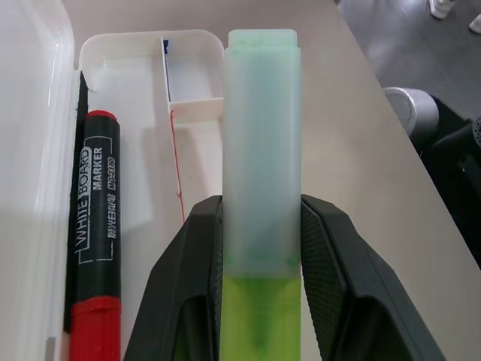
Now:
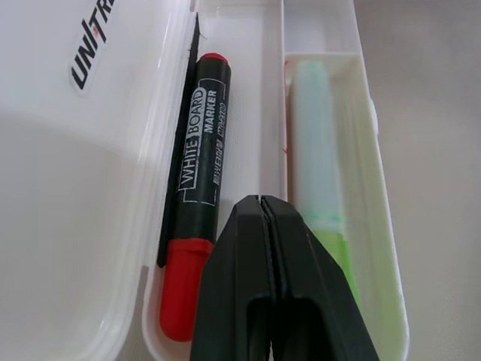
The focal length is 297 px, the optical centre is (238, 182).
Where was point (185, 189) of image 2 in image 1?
[79, 251]
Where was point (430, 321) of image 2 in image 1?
hidden
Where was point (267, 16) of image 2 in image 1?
[153, 65]
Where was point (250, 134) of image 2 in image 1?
[145, 181]
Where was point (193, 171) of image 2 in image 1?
[86, 232]
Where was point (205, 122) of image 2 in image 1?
[93, 181]
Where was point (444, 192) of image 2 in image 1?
hidden
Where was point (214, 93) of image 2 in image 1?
[100, 150]
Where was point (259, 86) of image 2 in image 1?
[150, 133]
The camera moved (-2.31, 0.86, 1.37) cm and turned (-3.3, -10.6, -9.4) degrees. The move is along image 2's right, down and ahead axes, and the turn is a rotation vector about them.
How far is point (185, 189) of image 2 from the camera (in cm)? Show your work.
In image 1: (79, 251)
Lens distortion: small
Without the rotation = (79, 251) rotated by (3.3, 10.6, 9.4) degrees = (138, 208)
Shift in x = 138 - 185 = -47 px
Pixels from centre = 138 - 238 = -100 px
Depth = (focal length * move right - pixels from centre * move ahead) / shift = (297 * (-2.31) - (-100) * 1.37) / (-47) = (-686.07 - (-137)) / (-47) = -549.07 / (-47) = 11.7 cm
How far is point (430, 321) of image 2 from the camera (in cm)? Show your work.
In image 1: hidden, so can't triangulate
Estimated depth: about 10.7 cm
